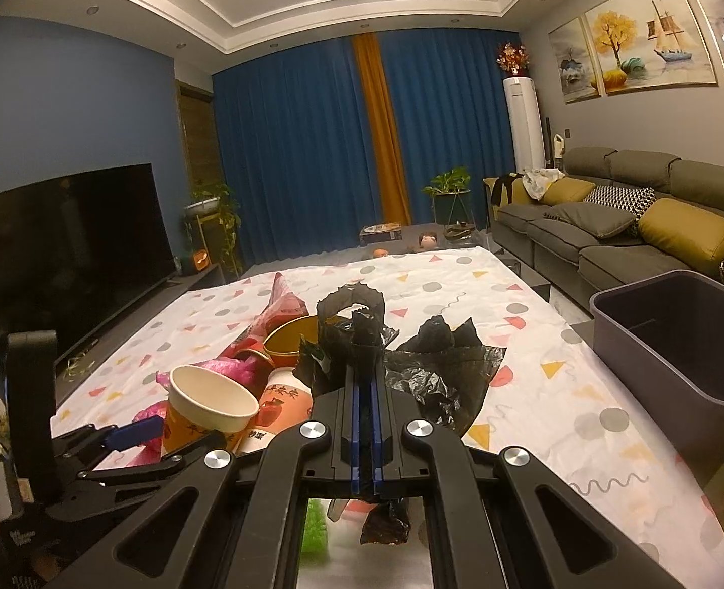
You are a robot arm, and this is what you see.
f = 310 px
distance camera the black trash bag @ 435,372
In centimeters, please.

13.9

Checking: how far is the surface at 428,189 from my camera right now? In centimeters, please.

143.6

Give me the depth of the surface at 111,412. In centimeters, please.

30.1

